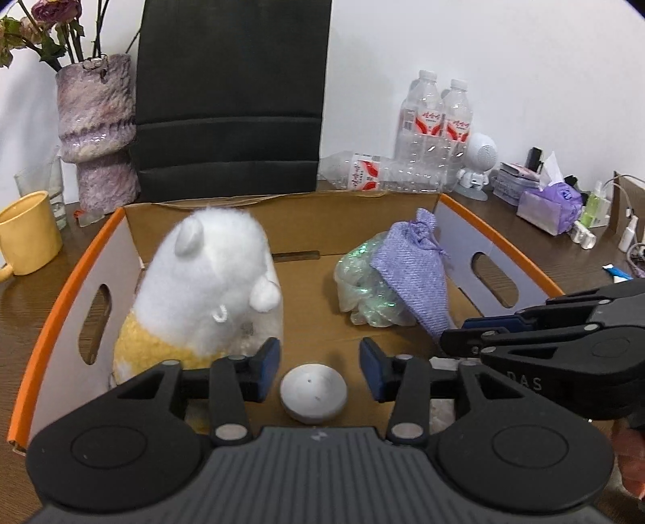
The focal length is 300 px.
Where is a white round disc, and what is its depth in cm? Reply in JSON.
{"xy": [313, 393], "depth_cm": 17.0}
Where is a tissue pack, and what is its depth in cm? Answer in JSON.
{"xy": [552, 206], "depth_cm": 40.9}
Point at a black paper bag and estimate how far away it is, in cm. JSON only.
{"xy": [230, 101], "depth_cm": 32.9}
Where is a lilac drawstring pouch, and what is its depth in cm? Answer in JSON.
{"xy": [415, 266], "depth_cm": 21.2}
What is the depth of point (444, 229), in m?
0.303
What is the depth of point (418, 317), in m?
0.195
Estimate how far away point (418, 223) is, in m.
0.268
